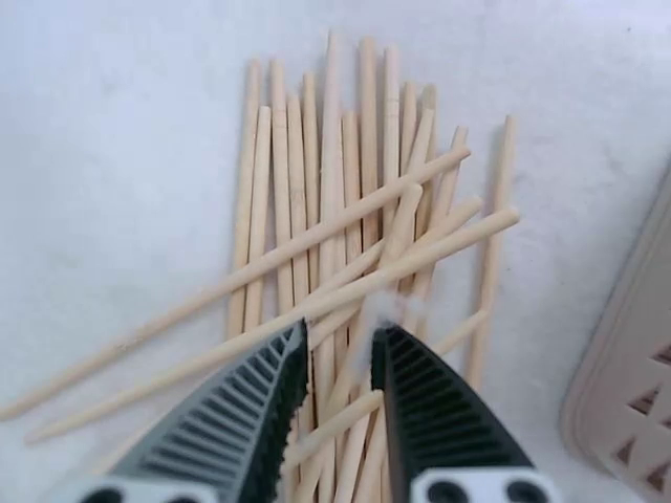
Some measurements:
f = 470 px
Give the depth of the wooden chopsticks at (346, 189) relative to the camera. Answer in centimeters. About 16.6 centimeters.
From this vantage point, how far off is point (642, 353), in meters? About 0.146 meters.
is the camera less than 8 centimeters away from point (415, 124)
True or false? False.
